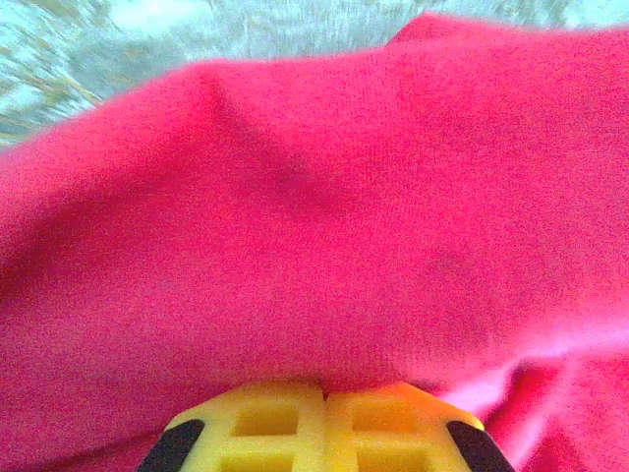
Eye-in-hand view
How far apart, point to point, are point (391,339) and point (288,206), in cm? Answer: Approx. 3.7cm
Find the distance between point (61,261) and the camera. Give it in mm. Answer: Approx. 91mm
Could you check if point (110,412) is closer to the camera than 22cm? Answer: Yes
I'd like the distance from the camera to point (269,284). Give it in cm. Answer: Approx. 8.1cm
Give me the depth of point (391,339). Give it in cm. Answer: Approx. 7.4cm
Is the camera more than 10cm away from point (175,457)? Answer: No
